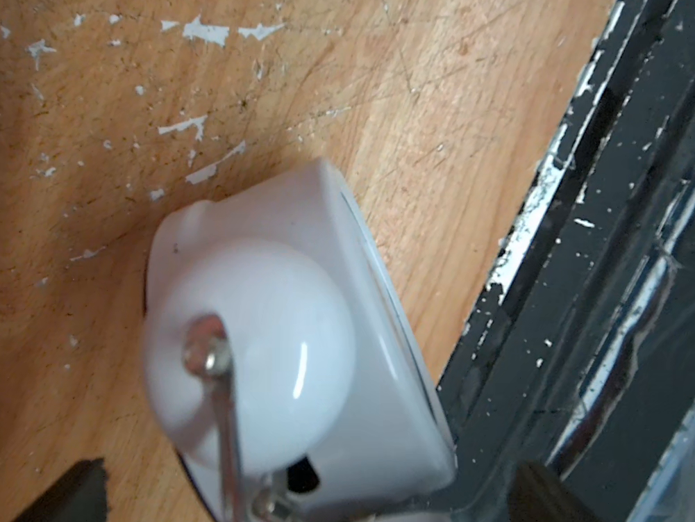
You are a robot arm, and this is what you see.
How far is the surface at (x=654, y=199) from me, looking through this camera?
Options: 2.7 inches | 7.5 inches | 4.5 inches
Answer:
7.5 inches
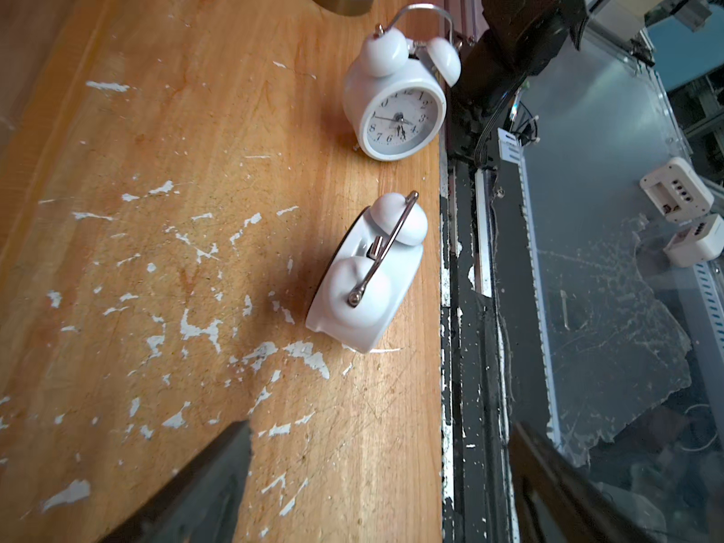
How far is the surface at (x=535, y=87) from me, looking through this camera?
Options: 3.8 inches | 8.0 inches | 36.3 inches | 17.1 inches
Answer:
17.1 inches
